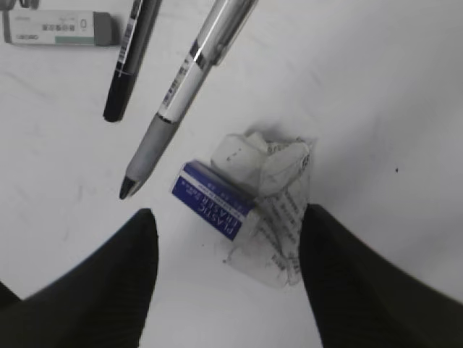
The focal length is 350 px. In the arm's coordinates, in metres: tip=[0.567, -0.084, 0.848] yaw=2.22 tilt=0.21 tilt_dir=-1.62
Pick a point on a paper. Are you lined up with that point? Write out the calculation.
Paper: pixel (278, 188)
Spot straight below the gripper: (248, 172)
Offset right in the image ~ 0.017 m
Offset up in the image ~ -0.001 m
Image right, in the arm's axes = (cos(yaw), sin(yaw)) = (cos(2.22), sin(2.22)) = (-0.605, 0.797)
Image up, in the arm's axes = (-sin(yaw), cos(yaw)) = (-0.797, -0.605)
Move = offset right * image right + offset up * image up = 0.017 * (-0.605, 0.797) + (-0.001) * (-0.797, -0.605) = (-0.009, 0.014) m
Goal = tip + move = (0.567, -0.084) + (-0.009, 0.014) = (0.558, -0.070) m
Length of the move = sqrt((-0.009)**2 + 0.014**2) = 0.017 m
Lined up (within 0.02 m)? 0.017 < 0.02, so yes
